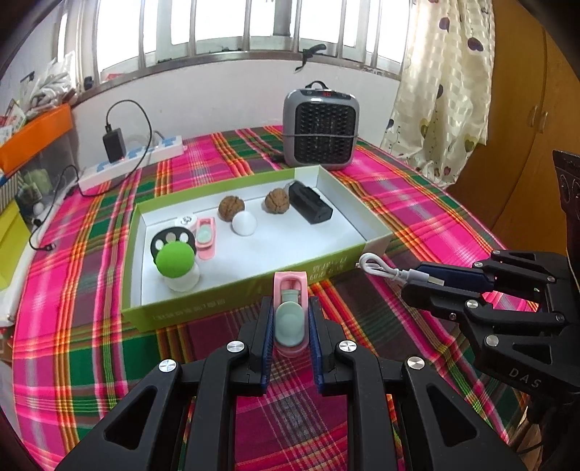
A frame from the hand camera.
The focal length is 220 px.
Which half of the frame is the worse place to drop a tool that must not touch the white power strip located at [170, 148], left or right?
left
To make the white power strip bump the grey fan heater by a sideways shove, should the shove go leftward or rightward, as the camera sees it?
rightward
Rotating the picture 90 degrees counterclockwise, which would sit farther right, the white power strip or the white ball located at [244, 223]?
the white ball
